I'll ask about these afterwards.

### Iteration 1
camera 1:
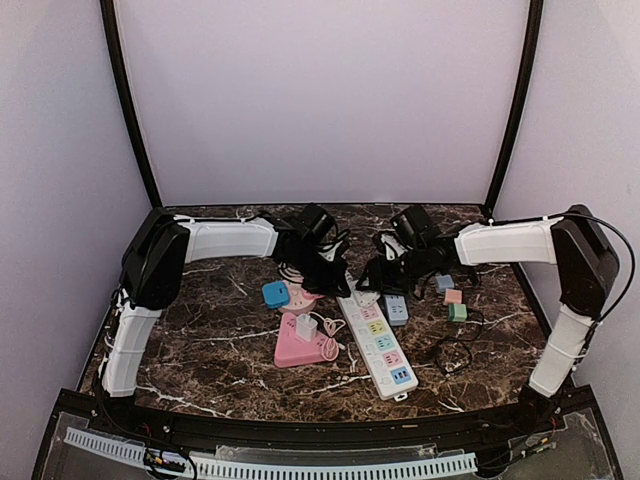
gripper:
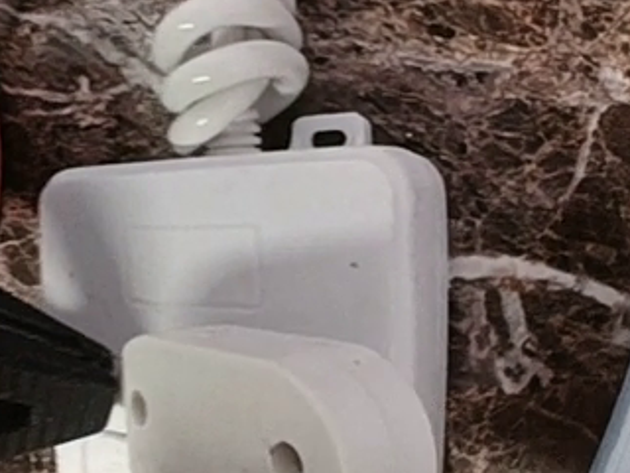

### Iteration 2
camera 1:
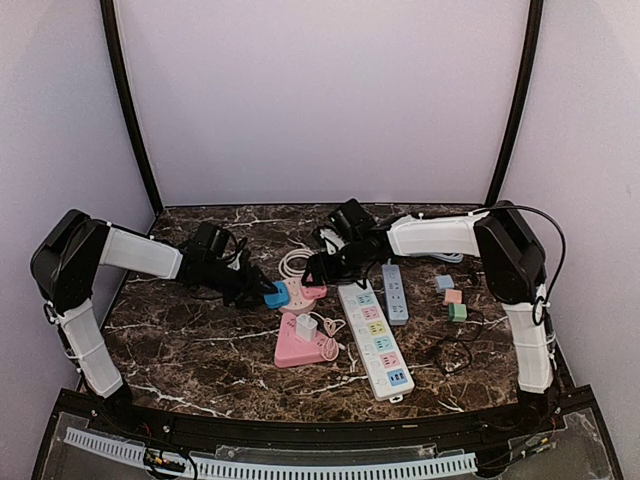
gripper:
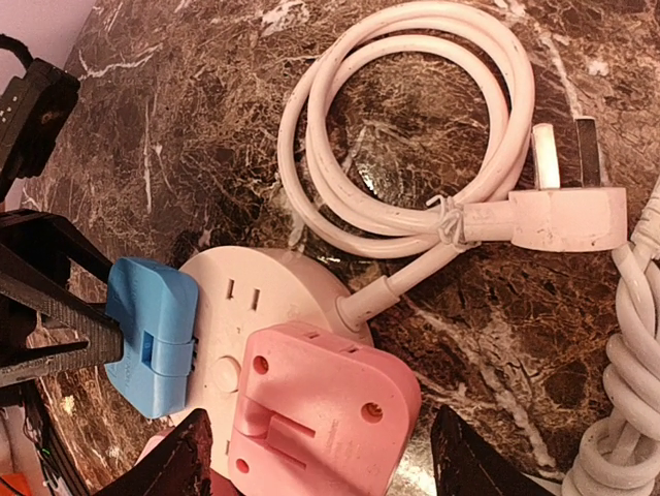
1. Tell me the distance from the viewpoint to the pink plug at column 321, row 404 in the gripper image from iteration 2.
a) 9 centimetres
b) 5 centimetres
a
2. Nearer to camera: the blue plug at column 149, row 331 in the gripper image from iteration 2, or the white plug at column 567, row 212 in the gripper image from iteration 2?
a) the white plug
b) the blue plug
a
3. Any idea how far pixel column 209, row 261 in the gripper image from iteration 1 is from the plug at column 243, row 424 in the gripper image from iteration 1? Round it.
4 centimetres
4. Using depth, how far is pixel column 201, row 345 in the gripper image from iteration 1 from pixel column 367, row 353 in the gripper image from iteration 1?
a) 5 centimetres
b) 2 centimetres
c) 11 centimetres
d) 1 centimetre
b
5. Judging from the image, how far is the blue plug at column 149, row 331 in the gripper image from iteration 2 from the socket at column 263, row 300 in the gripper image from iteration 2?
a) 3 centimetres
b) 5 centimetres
b
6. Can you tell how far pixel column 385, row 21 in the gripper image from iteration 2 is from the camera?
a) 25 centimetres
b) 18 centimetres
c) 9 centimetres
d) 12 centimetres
d
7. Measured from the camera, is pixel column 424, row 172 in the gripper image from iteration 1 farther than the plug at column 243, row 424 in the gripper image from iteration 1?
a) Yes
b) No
a
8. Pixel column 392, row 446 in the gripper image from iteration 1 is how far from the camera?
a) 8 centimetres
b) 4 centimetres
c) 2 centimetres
a
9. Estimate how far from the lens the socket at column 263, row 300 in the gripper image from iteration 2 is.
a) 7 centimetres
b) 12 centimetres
b
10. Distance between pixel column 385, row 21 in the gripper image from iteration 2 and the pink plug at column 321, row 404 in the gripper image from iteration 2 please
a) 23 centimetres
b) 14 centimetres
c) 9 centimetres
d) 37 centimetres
b
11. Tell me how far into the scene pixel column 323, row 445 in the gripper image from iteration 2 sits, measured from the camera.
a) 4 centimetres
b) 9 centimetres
b
